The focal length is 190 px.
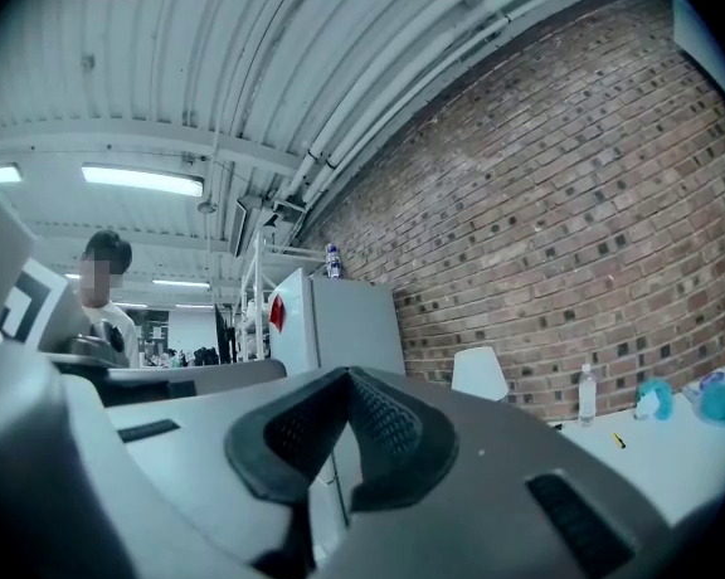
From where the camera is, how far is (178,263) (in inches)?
115.56

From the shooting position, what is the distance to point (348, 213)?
5.068ft

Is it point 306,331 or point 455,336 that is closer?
point 306,331

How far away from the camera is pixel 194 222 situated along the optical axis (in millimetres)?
2026

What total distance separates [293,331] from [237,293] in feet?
16.40

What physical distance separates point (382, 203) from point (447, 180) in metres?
0.49

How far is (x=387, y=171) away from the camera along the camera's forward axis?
1.20 m

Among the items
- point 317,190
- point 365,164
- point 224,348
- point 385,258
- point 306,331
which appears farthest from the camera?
point 224,348

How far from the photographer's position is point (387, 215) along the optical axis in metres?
1.20

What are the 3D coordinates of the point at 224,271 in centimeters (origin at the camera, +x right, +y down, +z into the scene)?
(-319.1, -38.1, 377.5)

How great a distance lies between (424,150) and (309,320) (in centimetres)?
114.3

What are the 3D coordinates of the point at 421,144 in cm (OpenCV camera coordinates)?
(37.7, -89.0, 96.8)

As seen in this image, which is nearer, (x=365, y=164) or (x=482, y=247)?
(x=482, y=247)

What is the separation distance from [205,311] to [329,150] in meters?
5.84

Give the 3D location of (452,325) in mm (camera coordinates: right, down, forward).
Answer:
(426, 173, 861)

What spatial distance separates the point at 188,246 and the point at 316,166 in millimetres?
2477

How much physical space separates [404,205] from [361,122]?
0.65 m

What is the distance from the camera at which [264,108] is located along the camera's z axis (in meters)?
1.00

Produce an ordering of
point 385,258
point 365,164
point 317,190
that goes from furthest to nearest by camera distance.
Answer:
point 317,190 → point 365,164 → point 385,258

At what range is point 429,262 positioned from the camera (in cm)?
96.3

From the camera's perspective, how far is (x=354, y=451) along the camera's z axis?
665mm

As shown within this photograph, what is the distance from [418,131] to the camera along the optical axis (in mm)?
973

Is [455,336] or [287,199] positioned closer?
[455,336]
